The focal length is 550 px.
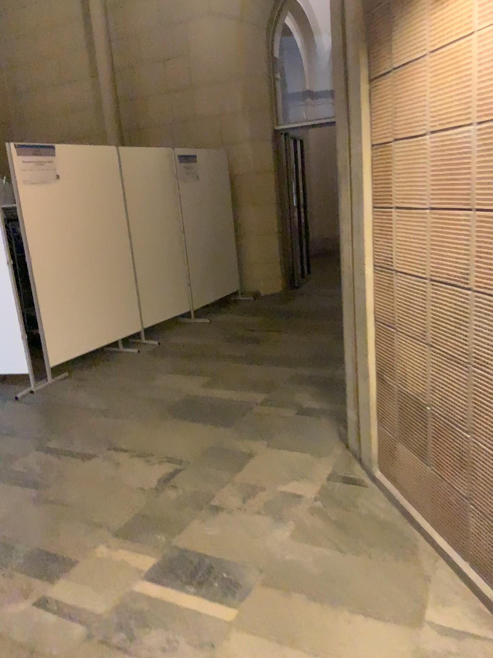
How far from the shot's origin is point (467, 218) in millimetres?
1708

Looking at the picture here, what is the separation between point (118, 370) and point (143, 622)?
3.02 metres

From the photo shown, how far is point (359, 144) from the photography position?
7.91ft

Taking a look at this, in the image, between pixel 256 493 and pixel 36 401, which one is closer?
pixel 256 493

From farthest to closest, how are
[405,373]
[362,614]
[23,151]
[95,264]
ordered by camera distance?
1. [95,264]
2. [23,151]
3. [405,373]
4. [362,614]

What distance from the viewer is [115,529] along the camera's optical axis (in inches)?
97.9

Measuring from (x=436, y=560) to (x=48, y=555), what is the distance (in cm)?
159

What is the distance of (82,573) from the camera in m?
2.21

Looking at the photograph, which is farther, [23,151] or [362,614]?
[23,151]

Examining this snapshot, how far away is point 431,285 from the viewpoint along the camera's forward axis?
198 centimetres

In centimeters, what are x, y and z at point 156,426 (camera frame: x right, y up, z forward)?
(-58, -68, 355)

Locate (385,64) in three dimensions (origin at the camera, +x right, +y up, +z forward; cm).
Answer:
(54, 99, 211)

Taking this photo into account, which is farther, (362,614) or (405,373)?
(405,373)

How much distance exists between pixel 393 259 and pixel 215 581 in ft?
4.77

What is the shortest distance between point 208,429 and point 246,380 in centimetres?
87

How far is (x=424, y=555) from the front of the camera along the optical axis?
213cm

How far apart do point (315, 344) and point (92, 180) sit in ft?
8.26

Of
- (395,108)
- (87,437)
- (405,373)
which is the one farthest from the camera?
(87,437)

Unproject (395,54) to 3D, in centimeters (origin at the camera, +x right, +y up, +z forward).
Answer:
(55, 99, 201)

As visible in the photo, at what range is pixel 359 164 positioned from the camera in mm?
2432

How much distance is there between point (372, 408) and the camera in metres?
2.64

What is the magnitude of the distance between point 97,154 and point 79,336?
65.8 inches

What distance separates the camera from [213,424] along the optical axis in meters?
3.52
